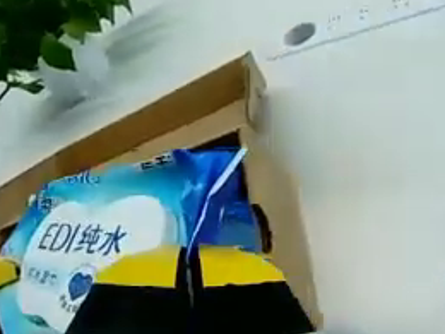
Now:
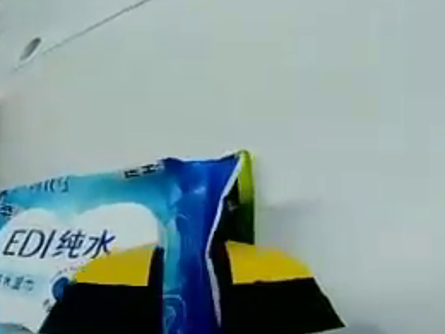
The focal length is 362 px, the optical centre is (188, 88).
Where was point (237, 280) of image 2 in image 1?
on the gripper
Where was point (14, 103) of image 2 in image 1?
[313, 91]
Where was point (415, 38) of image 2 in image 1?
out of view
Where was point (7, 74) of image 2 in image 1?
[268, 58]
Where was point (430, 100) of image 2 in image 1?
out of view
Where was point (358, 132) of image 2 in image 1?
out of view
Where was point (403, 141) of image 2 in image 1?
out of view
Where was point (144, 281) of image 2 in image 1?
on the gripper
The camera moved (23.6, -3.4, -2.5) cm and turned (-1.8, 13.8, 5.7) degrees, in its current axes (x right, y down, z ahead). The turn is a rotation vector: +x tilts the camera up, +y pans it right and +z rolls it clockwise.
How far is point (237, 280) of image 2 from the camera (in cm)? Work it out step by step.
Match in image 1: it moves with the camera, so can't triangulate
Estimated depth ≈ 8.3 cm
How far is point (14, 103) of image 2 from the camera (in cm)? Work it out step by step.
Match in image 1: (313, 91)
Lens distortion: too large to triangulate
Estimated depth ≈ 38.1 cm
